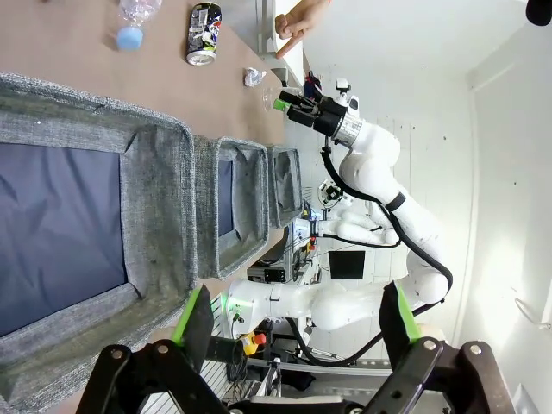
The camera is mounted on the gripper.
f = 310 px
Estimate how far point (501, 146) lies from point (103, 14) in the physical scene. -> 3.37 metres
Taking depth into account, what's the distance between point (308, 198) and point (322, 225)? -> 0.59 metres
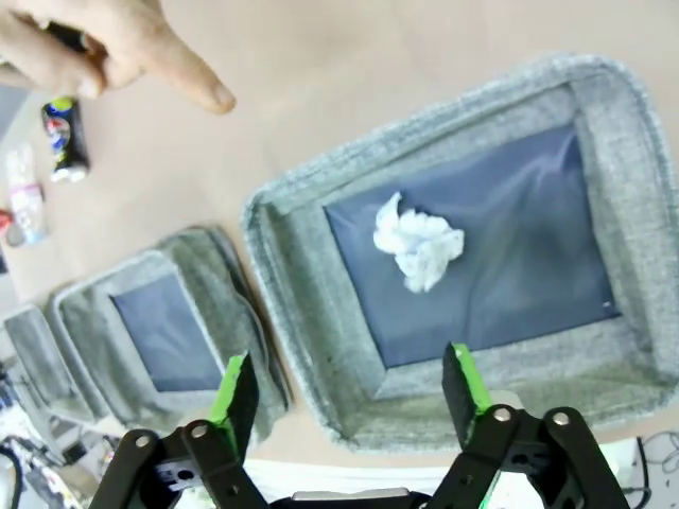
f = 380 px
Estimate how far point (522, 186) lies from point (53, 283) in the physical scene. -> 0.73 metres
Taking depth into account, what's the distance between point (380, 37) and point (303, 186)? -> 0.13 metres
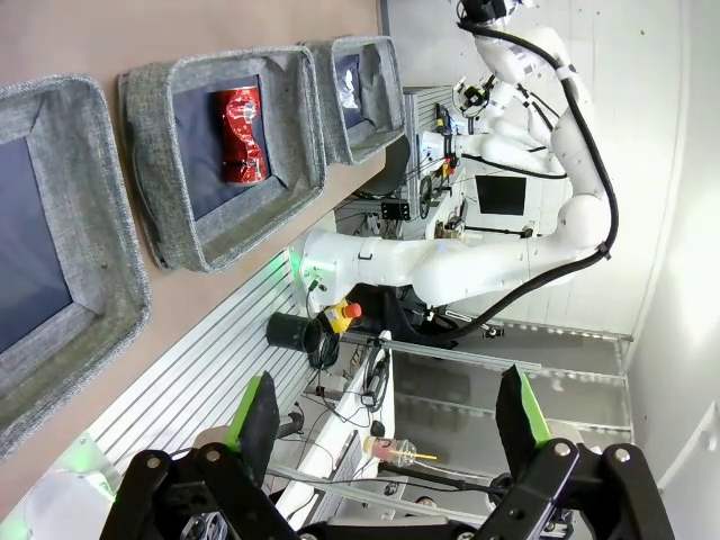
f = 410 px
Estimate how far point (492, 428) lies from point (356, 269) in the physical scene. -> 2.65 metres
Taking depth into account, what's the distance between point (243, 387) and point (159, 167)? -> 0.60 metres
